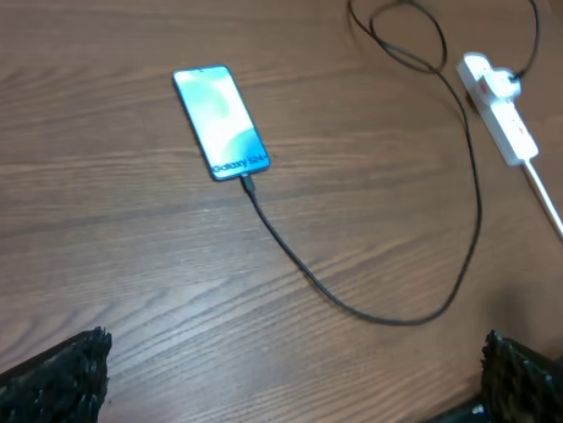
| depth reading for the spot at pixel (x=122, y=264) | 41 centimetres |
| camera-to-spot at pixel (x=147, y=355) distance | 39 centimetres |
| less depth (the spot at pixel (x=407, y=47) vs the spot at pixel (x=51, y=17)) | the spot at pixel (x=51, y=17) |
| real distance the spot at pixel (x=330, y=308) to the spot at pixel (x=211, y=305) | 13 centimetres |
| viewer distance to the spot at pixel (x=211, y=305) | 42 centimetres |
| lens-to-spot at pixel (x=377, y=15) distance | 69 centimetres |
